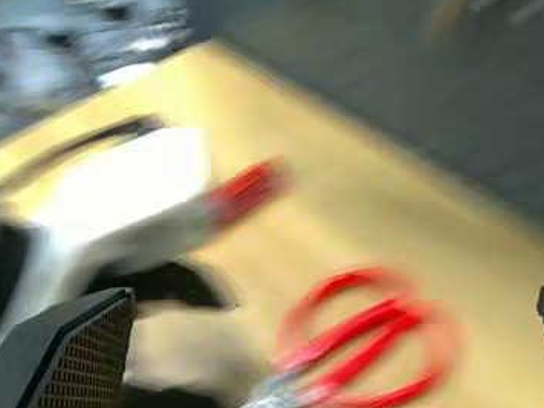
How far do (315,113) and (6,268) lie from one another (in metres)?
0.313

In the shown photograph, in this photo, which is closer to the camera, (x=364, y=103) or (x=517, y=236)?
(x=517, y=236)

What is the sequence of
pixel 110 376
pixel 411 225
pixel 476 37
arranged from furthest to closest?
pixel 411 225 > pixel 476 37 > pixel 110 376

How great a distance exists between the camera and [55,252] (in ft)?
0.713

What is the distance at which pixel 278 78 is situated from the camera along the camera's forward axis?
52.0 centimetres

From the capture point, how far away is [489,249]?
35.3cm

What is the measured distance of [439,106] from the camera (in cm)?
35.5

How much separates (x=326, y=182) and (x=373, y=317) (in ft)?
0.410

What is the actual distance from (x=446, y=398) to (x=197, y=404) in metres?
0.131

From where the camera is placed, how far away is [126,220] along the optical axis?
0.211m

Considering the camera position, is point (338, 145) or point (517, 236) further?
point (338, 145)

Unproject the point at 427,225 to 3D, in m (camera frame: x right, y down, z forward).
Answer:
(0.098, 0.014, 0.378)

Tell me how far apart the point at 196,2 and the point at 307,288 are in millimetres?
349

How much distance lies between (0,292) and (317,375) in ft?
0.566

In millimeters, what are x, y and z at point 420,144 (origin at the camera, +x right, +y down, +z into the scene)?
(96, -38, 391)

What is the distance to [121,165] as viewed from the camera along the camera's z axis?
0.227 metres

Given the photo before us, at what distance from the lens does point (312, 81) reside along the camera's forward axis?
0.472m

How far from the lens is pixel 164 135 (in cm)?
23.1

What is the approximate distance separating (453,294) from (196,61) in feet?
1.202

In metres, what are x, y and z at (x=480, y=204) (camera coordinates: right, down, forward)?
(0.130, 0.000, 0.373)

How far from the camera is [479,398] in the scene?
29.4 centimetres

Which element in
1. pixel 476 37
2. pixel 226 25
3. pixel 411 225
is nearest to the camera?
pixel 476 37

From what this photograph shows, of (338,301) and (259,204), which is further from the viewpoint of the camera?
(259,204)
